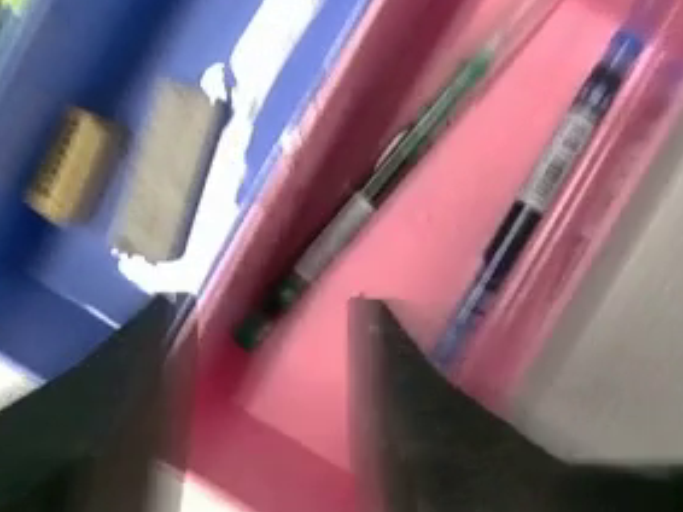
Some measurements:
In the real scene, the spot at pixel (206, 438) and the spot at pixel (196, 109) are separated by 9.6cm, point to point.
The front-to-back separation from the spot at pixel (609, 208) back to the spot at pixel (196, 109) is 4.4cm.
Taking depth into account, the spot at pixel (652, 97) and the spot at pixel (609, 208) are 4.3cm apart.
The camera sees the spot at pixel (667, 274) at a depth of 28.4cm.
The depth at the spot at pixel (206, 438) is 24.6cm.
The distance between the camera and the spot at pixel (92, 102) comes out to 27.4cm.
